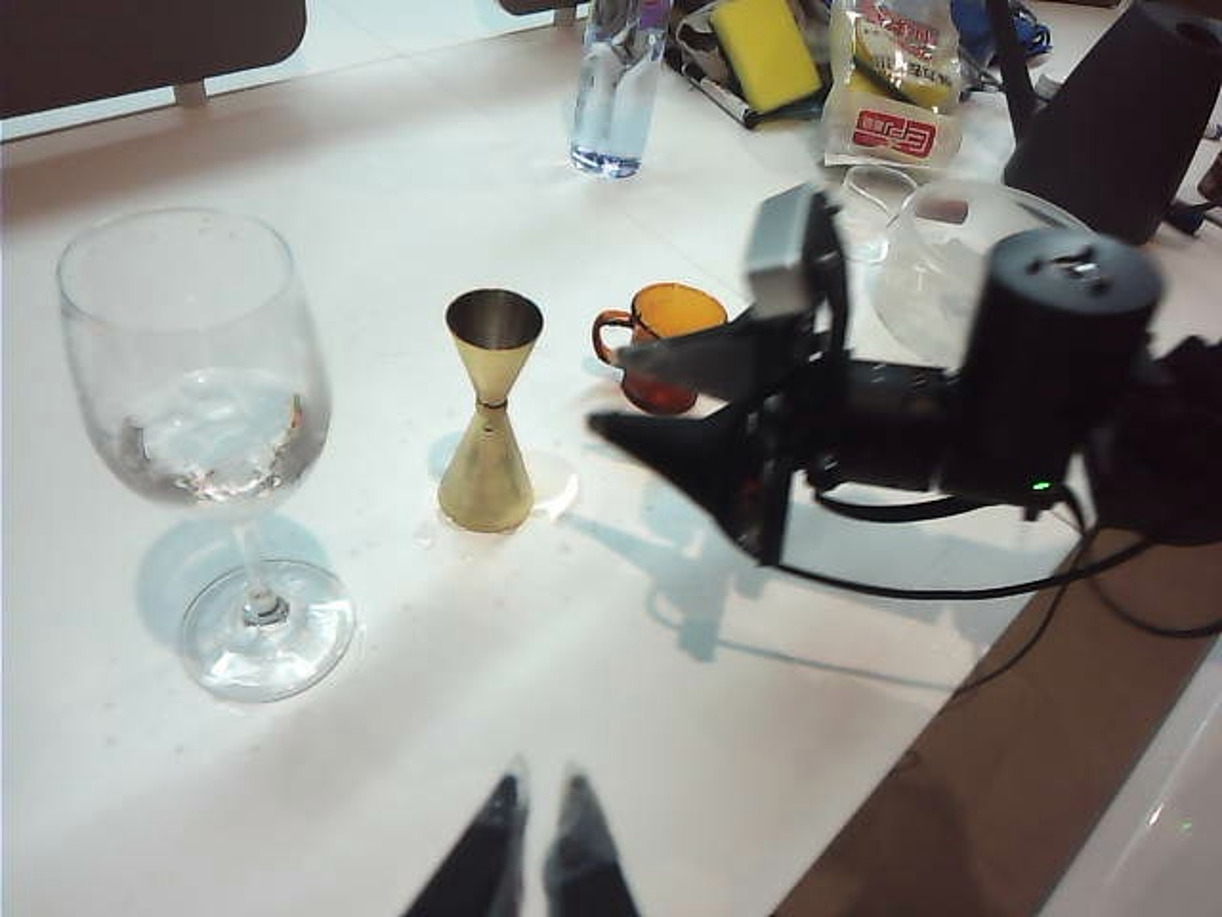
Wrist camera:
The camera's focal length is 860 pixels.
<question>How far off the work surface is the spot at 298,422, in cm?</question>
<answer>Its height is 14.8 centimetres.</answer>
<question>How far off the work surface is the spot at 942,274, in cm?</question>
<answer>It's 4.4 centimetres up.</answer>
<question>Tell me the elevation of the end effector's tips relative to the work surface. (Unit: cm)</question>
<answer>I'd estimate 27.4 centimetres.</answer>
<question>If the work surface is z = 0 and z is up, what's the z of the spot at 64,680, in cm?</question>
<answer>It's 0.0 centimetres up.</answer>
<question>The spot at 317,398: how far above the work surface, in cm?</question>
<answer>It's 15.0 centimetres up.</answer>
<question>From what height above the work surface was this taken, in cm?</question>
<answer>It's 37.0 centimetres up.</answer>
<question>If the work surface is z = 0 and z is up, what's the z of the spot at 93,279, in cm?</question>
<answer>Its height is 18.7 centimetres.</answer>
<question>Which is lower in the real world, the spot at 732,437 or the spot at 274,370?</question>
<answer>It's the spot at 732,437.</answer>
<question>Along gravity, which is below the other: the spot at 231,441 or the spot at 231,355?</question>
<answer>The spot at 231,441 is lower.</answer>
